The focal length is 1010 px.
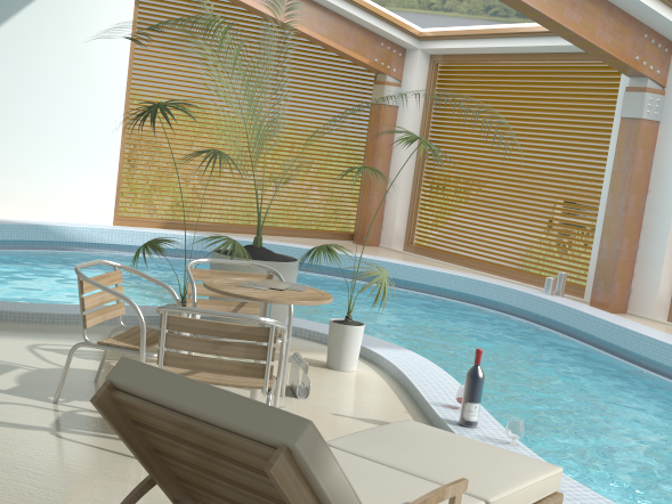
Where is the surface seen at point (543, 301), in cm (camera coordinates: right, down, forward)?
(235, 57, 1167)

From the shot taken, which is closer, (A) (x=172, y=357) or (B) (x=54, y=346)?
(A) (x=172, y=357)

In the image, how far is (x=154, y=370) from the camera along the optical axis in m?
2.77

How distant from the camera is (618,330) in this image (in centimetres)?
1030

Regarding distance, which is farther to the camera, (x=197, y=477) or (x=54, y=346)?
(x=54, y=346)

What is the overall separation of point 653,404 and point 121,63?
8.45 m

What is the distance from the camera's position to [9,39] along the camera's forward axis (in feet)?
41.8

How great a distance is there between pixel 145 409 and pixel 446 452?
1.46 metres

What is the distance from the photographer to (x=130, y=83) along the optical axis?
1389cm

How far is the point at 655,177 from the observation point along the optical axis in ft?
38.0

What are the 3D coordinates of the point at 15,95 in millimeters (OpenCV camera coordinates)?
(-4142, -2029, 12904)

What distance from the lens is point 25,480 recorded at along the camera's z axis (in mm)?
4109

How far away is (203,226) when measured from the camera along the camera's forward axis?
1481 centimetres

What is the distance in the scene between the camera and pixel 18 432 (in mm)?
4702

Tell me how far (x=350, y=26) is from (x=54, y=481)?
11791 mm

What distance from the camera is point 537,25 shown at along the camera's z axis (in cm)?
1328

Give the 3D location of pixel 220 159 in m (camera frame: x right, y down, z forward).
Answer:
(-0.73, -0.59, 6.40)

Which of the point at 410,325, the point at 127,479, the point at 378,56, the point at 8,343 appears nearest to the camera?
the point at 127,479

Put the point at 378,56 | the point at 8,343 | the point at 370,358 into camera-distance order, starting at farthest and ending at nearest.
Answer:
1. the point at 378,56
2. the point at 370,358
3. the point at 8,343

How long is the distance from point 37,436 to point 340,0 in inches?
428

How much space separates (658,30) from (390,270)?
4358mm

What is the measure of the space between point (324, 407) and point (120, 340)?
1306 millimetres

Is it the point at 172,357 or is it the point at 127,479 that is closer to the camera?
the point at 127,479
